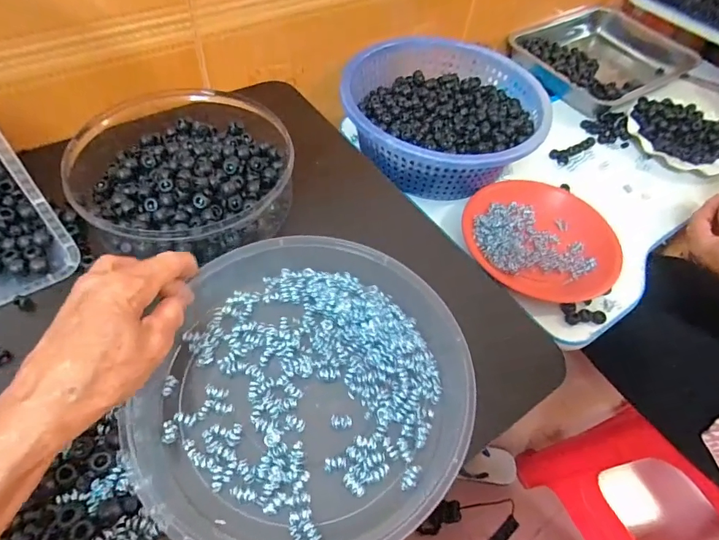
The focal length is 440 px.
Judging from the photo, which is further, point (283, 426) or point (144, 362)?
point (283, 426)

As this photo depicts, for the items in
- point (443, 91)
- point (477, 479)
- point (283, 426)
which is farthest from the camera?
point (477, 479)

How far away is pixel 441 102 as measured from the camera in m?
0.631

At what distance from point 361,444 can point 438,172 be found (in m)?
0.356

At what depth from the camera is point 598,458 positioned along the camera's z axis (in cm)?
83.7

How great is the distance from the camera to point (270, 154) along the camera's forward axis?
463 mm

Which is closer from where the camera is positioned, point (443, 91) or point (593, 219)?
point (593, 219)

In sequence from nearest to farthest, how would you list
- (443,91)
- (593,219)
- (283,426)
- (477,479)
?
1. (283,426)
2. (593,219)
3. (443,91)
4. (477,479)

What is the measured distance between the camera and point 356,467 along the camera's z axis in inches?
11.77

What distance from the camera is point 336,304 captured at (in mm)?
368

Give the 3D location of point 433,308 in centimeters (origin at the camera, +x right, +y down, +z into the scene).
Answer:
(6.0, 3.1, 35.6)

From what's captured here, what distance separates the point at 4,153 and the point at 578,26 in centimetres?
104.9

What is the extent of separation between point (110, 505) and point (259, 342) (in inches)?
5.43

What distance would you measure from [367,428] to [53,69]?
0.451 metres

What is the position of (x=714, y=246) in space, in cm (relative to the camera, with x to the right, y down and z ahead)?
(44.5, -2.9, 55.3)

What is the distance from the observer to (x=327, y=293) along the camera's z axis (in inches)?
14.71

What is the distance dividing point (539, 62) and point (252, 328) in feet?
2.415

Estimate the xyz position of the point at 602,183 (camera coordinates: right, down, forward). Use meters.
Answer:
(0.370, -0.131, 0.674)

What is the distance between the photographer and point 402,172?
0.571 meters

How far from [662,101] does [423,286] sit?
0.679m

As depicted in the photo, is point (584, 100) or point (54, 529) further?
point (584, 100)

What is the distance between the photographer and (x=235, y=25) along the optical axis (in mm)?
510

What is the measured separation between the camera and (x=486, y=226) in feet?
1.858
